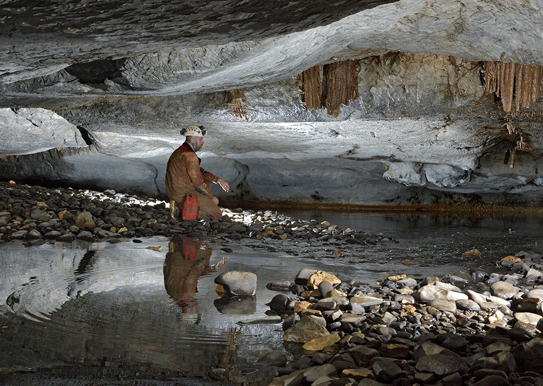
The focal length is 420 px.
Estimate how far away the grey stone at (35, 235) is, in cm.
472.7
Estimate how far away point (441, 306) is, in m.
2.469
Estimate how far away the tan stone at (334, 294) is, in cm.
271.9
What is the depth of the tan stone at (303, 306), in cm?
250.8
